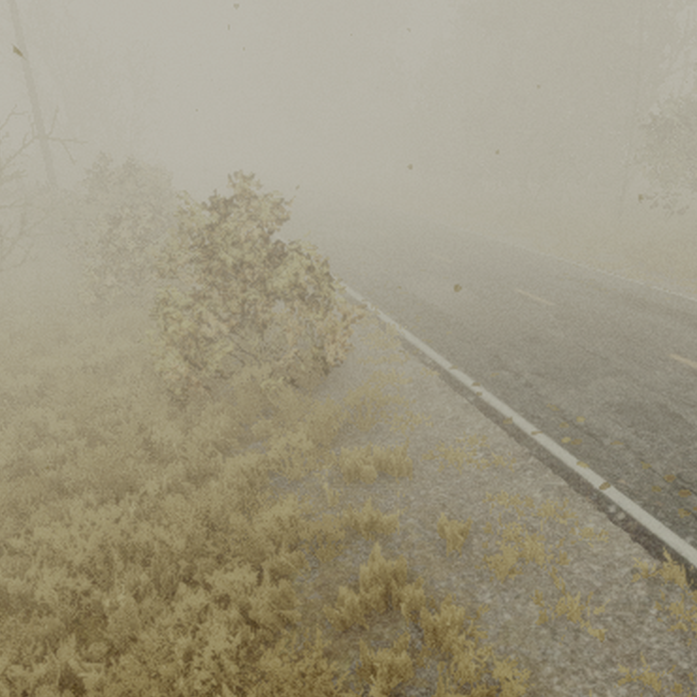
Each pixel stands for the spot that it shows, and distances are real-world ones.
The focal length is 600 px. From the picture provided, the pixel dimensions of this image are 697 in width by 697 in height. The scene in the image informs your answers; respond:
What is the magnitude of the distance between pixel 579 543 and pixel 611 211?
79.3 feet

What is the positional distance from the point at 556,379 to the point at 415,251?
1072 cm

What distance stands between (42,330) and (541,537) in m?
10.4

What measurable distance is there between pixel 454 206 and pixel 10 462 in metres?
27.5

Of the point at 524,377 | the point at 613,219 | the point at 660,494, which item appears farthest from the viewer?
the point at 613,219

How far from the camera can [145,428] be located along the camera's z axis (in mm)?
8904

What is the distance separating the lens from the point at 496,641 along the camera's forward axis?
16.2 ft

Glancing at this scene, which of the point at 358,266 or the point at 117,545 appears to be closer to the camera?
the point at 117,545

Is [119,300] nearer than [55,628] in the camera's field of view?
No

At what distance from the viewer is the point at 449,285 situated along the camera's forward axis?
1521 centimetres

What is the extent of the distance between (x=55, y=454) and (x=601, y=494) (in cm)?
688

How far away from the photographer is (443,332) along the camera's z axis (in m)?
11.9

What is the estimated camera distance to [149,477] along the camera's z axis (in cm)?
776

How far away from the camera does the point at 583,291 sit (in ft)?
46.9

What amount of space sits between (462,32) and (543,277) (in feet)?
73.0

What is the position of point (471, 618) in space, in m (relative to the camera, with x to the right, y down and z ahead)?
(1.09, 2.35, 5.14)

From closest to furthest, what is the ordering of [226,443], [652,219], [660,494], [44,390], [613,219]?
[660,494] < [226,443] < [44,390] < [652,219] < [613,219]

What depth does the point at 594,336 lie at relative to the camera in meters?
11.2

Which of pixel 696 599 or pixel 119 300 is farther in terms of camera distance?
pixel 119 300
